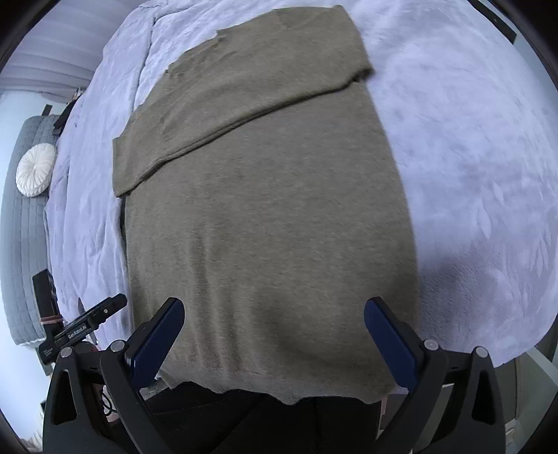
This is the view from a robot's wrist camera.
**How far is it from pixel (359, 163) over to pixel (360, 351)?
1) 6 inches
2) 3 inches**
1

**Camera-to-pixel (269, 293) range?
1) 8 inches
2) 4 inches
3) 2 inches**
1

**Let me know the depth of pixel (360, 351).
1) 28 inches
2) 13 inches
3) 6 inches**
3

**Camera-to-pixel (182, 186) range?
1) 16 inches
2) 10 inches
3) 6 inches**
2

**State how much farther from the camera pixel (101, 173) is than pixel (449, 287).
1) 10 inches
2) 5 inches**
1

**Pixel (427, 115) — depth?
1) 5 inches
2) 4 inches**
1

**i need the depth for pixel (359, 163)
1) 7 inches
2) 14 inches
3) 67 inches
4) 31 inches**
1

